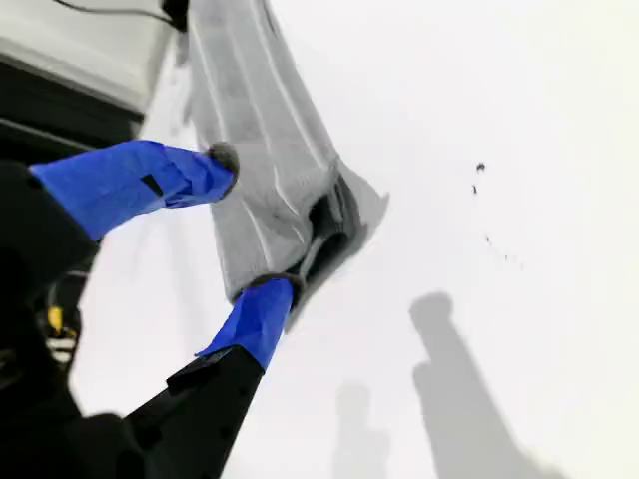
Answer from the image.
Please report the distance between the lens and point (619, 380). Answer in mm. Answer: 127 mm
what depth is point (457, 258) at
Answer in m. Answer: 0.183 m
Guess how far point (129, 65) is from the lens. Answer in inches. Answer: 45.8 in
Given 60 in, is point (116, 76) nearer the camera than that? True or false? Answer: true
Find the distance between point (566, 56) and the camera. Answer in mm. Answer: 164 mm
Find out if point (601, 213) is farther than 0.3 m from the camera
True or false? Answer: false
